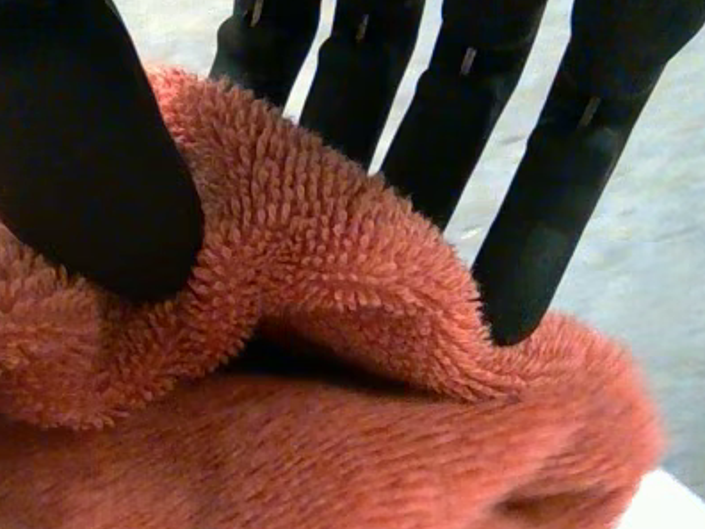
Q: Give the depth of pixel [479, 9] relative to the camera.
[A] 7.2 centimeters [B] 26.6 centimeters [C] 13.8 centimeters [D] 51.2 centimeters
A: C
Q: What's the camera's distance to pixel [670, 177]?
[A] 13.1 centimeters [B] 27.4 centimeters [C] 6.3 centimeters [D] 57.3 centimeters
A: D
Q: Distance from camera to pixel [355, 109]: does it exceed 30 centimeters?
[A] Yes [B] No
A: B
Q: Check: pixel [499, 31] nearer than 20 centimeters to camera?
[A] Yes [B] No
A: A
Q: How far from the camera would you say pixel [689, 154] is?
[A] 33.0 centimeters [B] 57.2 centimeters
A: B
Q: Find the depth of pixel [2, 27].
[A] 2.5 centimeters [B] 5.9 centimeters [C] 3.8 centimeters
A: B
